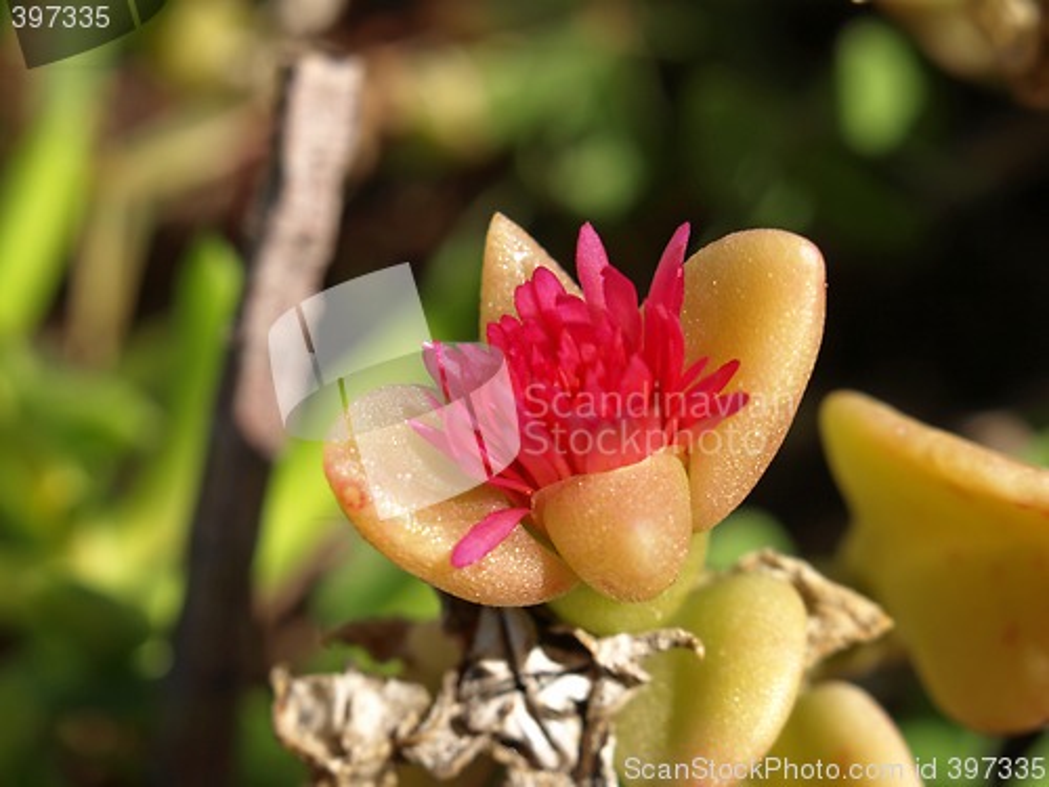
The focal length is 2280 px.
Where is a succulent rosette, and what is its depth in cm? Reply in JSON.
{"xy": [611, 416], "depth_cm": 12.8}
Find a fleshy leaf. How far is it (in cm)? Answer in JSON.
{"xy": [766, 345], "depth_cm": 13.1}
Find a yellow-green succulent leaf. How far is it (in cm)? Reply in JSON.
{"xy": [441, 521], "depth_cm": 13.1}
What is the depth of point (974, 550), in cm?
15.2
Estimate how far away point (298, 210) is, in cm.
17.0
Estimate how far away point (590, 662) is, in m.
0.138
